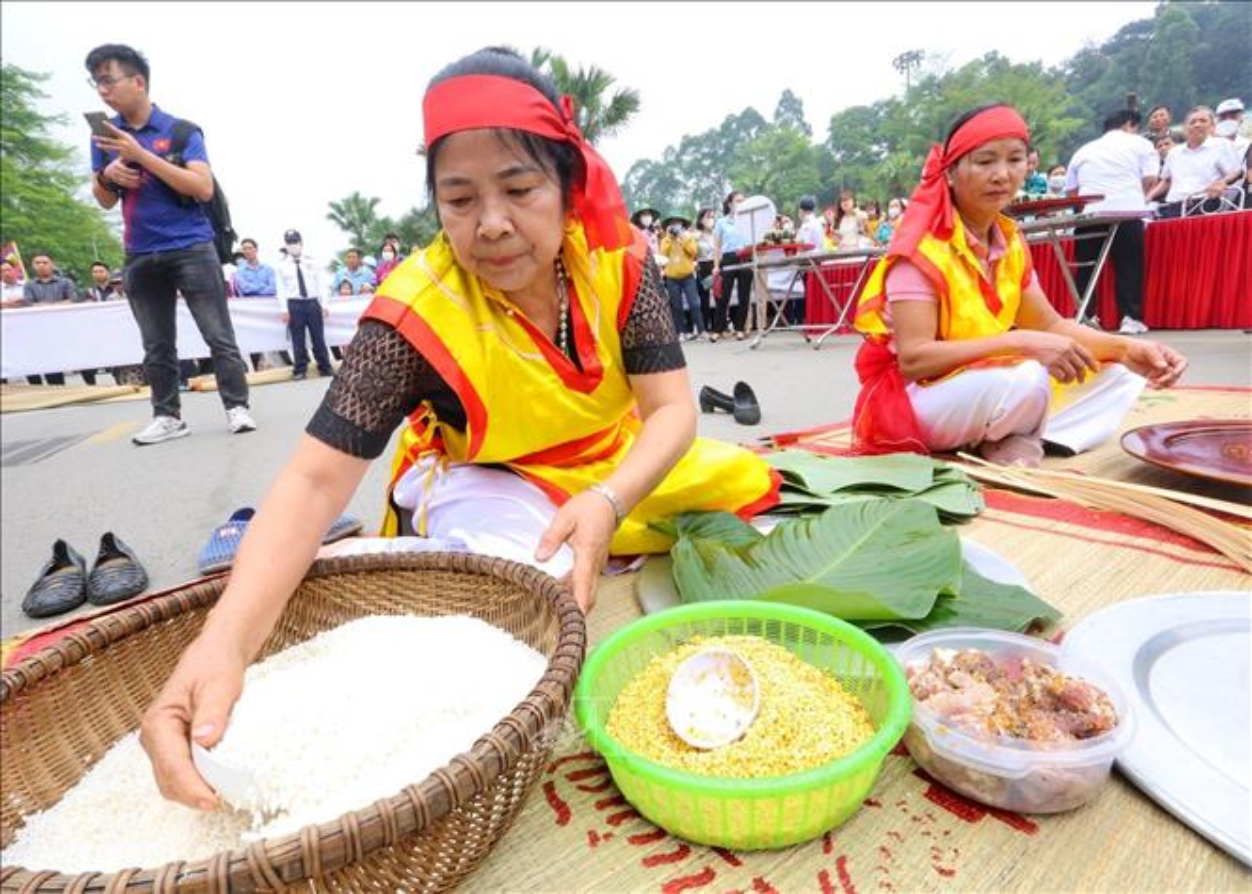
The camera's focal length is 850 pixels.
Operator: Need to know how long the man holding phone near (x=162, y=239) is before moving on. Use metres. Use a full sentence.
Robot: Taking its longest dimension, the man holding phone near (x=162, y=239) measures about 1.70m.
